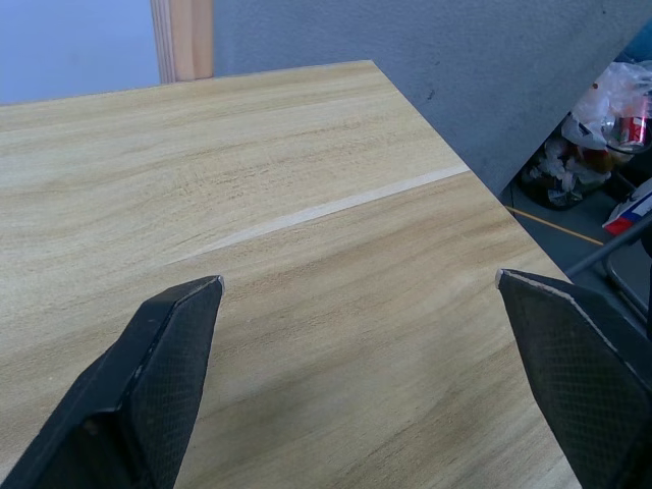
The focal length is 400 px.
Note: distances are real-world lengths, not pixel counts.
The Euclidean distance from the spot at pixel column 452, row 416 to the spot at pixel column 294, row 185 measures 11 centimeters.
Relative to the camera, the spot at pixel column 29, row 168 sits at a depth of 16 centimeters.
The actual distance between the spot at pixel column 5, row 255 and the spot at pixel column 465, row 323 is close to 16 centimeters.
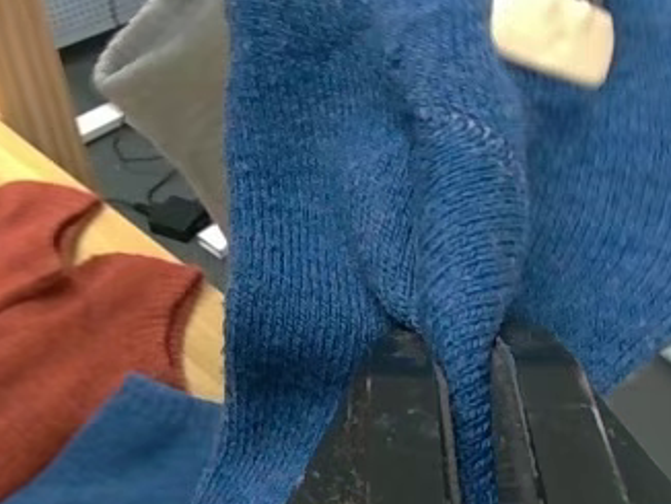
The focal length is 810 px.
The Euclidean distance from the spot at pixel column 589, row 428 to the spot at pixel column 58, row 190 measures 39 centimeters.
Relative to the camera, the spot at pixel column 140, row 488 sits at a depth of 31 centimeters.
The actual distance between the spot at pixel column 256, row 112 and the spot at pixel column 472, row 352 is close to 5 centimeters.
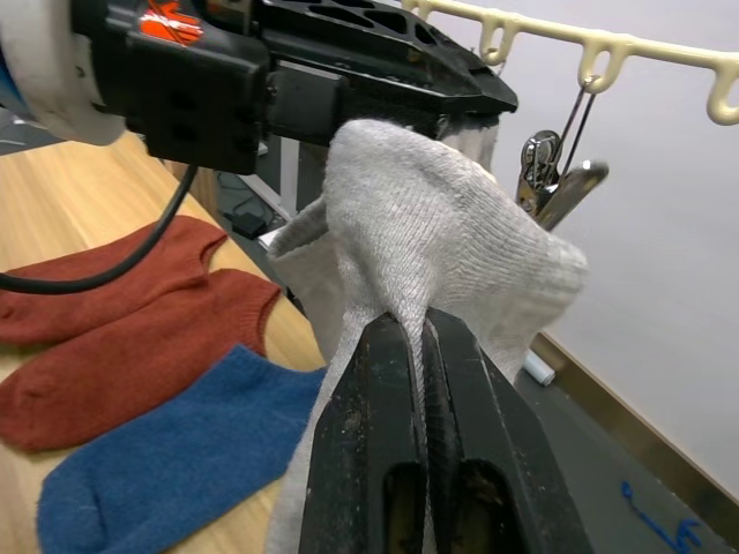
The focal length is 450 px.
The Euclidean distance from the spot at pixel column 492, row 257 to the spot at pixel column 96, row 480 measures 26 centimeters.
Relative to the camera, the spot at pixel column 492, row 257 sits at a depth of 11 centimeters.
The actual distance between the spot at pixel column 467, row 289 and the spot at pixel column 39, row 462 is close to 29 centimeters.
